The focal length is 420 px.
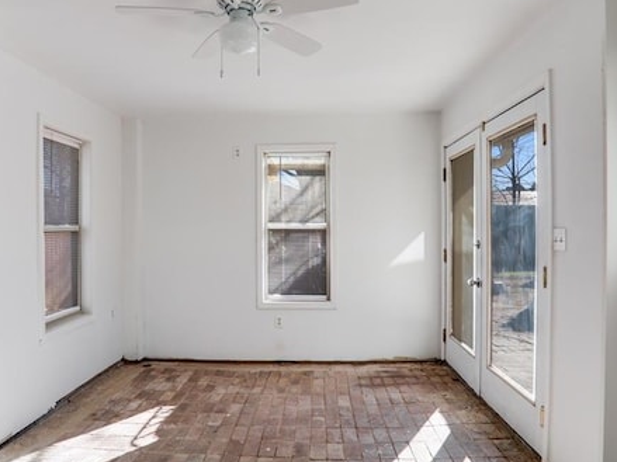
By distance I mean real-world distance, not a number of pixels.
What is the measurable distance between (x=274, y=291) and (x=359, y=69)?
2.31 meters

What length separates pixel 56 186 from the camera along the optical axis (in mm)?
3269

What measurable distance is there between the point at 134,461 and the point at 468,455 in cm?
197

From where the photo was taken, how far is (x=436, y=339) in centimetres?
426

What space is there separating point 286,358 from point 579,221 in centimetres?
292

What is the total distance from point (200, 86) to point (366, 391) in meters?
2.83

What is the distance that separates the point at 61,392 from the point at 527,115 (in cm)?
380

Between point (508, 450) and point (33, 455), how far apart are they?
2.85 metres

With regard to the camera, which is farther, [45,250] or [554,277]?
[45,250]

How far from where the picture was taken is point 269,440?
107 inches

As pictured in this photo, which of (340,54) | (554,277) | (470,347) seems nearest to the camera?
(554,277)

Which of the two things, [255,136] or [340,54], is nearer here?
[340,54]

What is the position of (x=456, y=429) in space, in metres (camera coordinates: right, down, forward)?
(0.98, 1.32, 2.91)

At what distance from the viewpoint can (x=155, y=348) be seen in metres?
4.22

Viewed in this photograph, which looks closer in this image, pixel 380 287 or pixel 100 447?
pixel 100 447

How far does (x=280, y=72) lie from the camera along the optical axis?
3.05 metres

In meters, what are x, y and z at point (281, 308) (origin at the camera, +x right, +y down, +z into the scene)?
(-0.28, 0.77, 4.21)

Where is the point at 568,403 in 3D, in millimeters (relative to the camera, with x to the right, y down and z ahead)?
(1299, 867, 2215)

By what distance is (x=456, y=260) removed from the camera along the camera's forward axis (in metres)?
3.99

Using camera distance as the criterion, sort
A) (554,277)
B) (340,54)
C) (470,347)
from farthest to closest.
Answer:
(470,347), (340,54), (554,277)

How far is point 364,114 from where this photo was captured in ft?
13.8

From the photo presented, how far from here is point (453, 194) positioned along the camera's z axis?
4.02m

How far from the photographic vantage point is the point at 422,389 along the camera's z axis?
11.7ft
